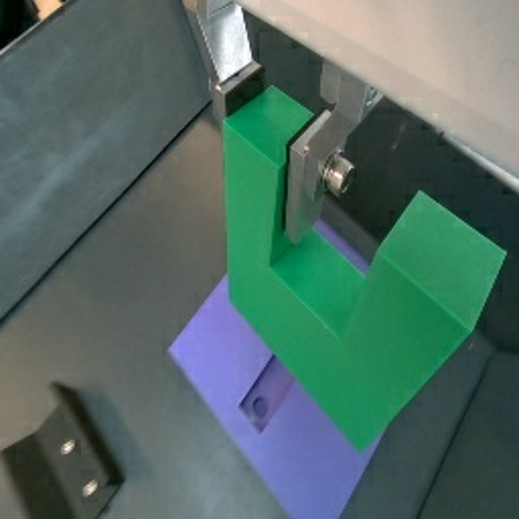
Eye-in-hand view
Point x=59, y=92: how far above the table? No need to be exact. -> 0.10 m
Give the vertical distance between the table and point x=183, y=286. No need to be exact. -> 0.00 m
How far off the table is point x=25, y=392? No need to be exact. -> 0.00 m
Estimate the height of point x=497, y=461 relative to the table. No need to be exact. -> 0.04 m
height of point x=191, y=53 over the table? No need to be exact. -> 0.05 m
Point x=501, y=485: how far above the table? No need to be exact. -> 0.05 m
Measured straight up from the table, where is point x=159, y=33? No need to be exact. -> 0.08 m
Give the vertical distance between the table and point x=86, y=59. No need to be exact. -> 0.11 m
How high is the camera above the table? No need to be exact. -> 0.43 m
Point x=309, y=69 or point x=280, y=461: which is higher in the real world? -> Point x=309, y=69
